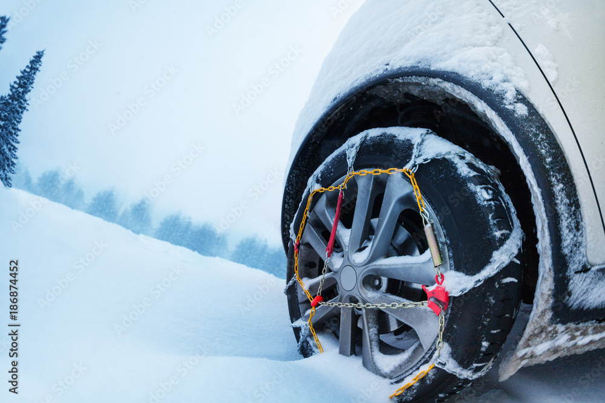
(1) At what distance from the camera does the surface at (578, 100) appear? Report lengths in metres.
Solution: Approximately 0.775 metres
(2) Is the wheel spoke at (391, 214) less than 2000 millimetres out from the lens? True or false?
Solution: True
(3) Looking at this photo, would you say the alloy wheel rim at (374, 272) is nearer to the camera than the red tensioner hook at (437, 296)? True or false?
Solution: False
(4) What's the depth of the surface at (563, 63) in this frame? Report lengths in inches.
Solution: Approximately 30.9 inches
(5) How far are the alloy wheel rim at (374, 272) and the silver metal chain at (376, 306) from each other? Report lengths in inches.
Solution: Approximately 2.9 inches
